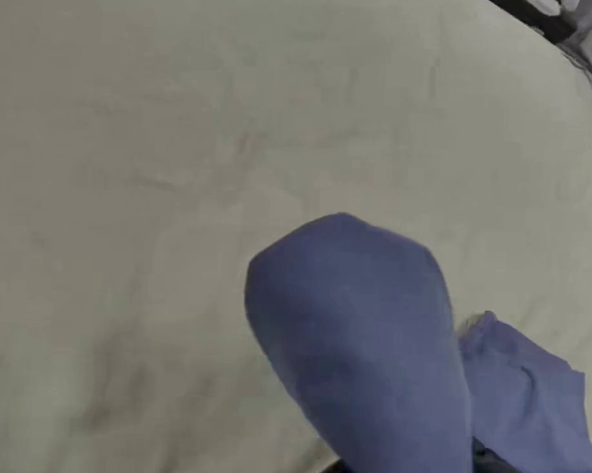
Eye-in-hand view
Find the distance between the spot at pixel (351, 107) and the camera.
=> Its depth is about 379 millimeters.
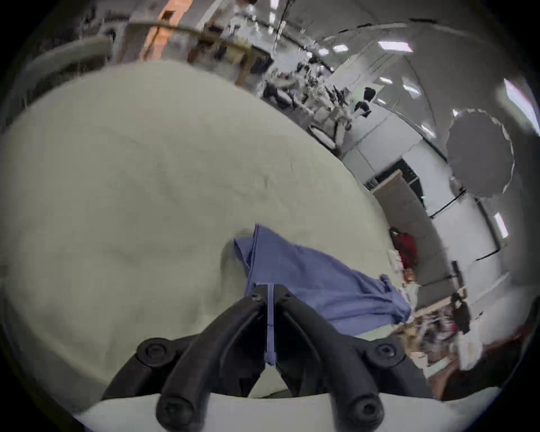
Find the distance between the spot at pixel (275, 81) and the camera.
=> Its depth is about 2765 millimeters.
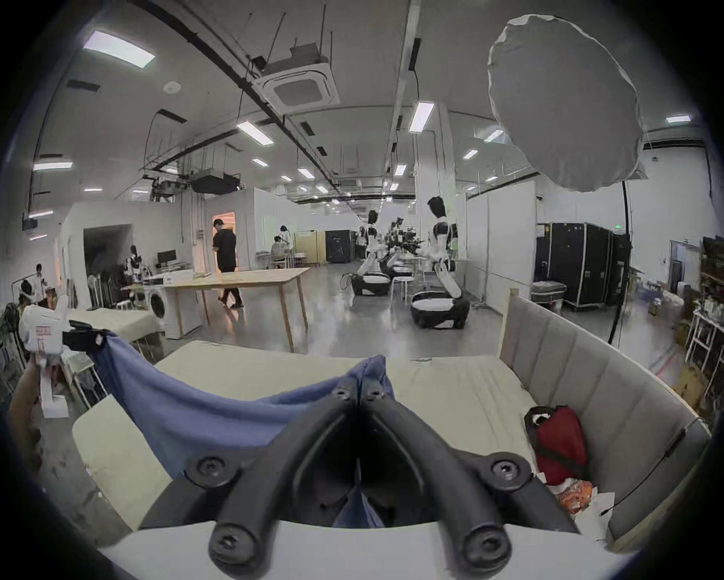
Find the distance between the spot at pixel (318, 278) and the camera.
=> Its depth is about 5717 millimeters.
